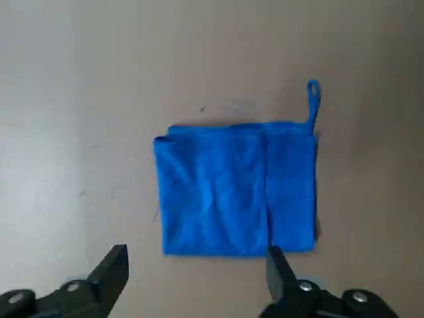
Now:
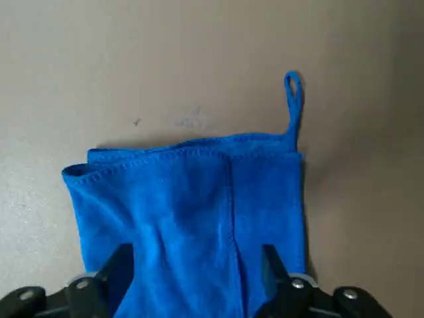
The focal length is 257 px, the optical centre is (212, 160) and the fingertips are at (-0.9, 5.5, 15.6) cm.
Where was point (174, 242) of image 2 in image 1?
[223, 195]
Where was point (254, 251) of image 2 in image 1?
[277, 205]
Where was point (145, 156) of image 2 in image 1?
[209, 133]
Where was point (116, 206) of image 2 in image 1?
[185, 166]
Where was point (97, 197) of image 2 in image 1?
[173, 159]
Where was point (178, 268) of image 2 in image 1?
[224, 213]
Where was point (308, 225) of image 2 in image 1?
[317, 187]
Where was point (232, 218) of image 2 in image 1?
[264, 181]
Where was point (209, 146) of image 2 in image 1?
[252, 129]
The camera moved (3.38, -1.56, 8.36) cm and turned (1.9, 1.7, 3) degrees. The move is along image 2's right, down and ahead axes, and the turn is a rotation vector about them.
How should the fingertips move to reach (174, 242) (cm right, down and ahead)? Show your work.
Same point in image 1: (223, 195)
Lens distortion: small
Without the rotation = (223, 195) rotated by (-1.9, -1.7, -3) degrees = (217, 203)
Parallax in x = 217 - 174 = 43 px
Pixels from centre = 217 - 212 = 5 px
Depth = (focal length * move right - pixels from centre * move ahead) / parallax = (257 * 3.38 - 5 * 8.36) / 43 = (868.66 - 41.8) / 43 = 826.86 / 43 = 19.2 cm
Right of the camera = (x - centre x) * depth / focal length = (174 - 212) * 19.2 / 257 = -2.8 cm
Down from the camera = (y - centre y) * depth / focal length = (242 - 160) * 19.2 / 257 = 6.1 cm
Offset = (right, down, depth) - fingertips = (-2.8, 6.1, 19.2) - (-0.9, 5.5, 15.6) = (-1.9, 0.6, 3.6) cm
Would closing now pinch that exact spot? no
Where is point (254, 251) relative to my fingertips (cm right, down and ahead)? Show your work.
Same point in image 1: (277, 205)
Lens distortion: small
Without the rotation = (277, 205) rotated by (-1.9, -1.7, -3) degrees = (272, 210)
Parallax in y = 210 - 251 = -41 px
Pixels from centre = 210 - 160 = 50 px
Depth = (focal length * move down - pixels from centre * move ahead) / parallax = (257 * (-1.56) - 50 * 8.36) / (-41) = (-400.92 - 418) / (-41) = -818.92 / (-41) = 20.0 cm
Right of the camera = (x - centre x) * depth / focal length = (254 - 212) * 20.0 / 257 = 3.3 cm
Down from the camera = (y - centre y) * depth / focal length = (251 - 160) * 20.0 / 257 = 7.1 cm
Offset = (right, down, depth) - fingertips = (3.3, 7.1, 20.0) - (-0.9, 5.5, 15.6) = (4.2, 1.6, 4.4) cm
Would closing now pinch that exact spot? no
